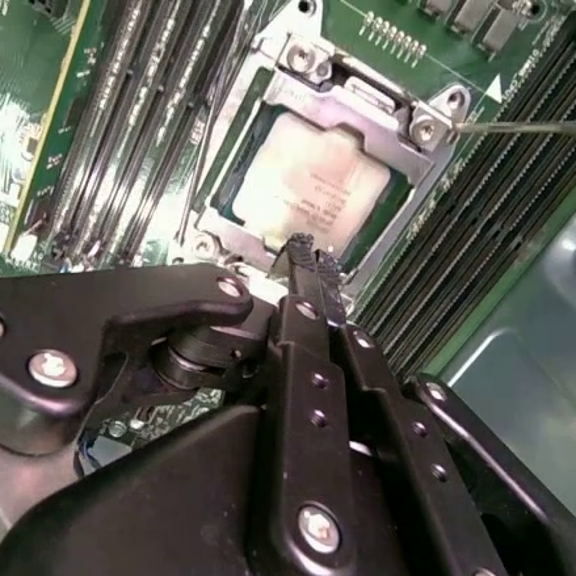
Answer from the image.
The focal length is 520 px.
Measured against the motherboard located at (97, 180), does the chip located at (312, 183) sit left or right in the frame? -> Right.
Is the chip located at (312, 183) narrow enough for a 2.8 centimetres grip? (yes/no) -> No.
